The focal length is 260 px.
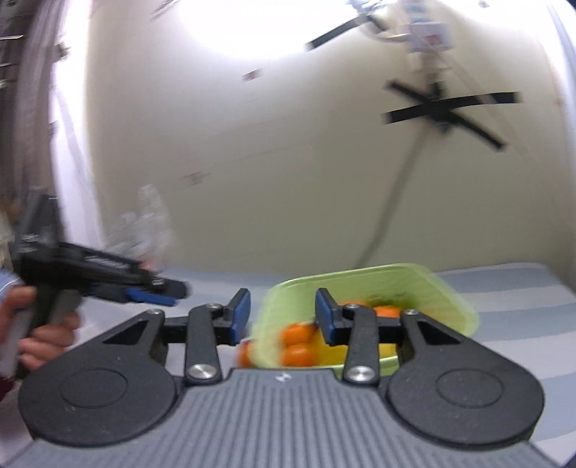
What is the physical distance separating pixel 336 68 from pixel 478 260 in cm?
39.8

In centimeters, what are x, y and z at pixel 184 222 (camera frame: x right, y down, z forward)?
(-24.6, -4.4, 64.5)

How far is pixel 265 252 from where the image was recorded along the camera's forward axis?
552 mm

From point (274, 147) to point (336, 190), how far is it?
14.2 cm

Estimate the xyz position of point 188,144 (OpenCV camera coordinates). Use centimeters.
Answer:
(-22.2, -22.3, 57.8)

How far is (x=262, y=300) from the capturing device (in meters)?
0.420

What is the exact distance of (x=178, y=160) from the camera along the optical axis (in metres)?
0.604

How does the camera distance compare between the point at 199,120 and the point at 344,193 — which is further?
the point at 199,120

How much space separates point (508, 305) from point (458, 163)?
0.226 metres

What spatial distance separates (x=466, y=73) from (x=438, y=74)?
0.053 m

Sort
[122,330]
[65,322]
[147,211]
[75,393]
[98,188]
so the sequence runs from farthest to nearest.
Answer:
1. [98,188]
2. [147,211]
3. [65,322]
4. [122,330]
5. [75,393]

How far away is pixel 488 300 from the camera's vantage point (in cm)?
25.7

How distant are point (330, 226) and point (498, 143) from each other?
1.083 feet

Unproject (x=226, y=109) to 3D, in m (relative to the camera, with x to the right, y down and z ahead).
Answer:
(-0.116, -0.270, 0.504)

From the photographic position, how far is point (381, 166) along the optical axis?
404 mm

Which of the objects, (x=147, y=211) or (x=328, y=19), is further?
(x=147, y=211)

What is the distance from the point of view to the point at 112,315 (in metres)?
0.420

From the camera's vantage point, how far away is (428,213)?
15.24 inches

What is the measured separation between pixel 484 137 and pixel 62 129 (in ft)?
4.305

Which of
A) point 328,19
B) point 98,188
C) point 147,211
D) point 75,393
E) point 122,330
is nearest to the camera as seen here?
point 75,393

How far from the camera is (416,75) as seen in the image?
1.080 ft

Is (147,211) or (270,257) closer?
(270,257)

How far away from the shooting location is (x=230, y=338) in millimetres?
97
